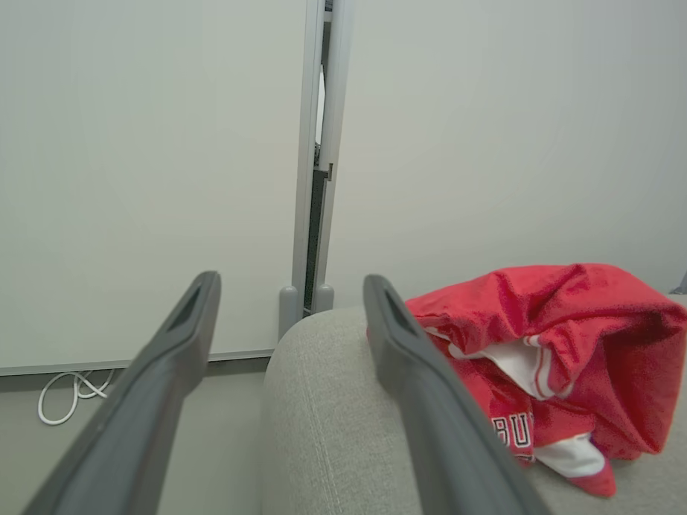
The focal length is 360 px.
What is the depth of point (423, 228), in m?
0.79
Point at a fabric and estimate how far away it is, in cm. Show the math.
Pixel: (560, 336)
Opposite edges: (518, 267), (648, 452)
Span in pixels = √((648 - 518)² + (452 - 267)²) = 226 px
Actual span ≈ 15.1 cm
Distance from the camera = focal length · actual span / span in pixels = 360 · 15.1 / 226 = 24.1 cm
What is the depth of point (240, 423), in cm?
74.9
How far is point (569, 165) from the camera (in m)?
0.79
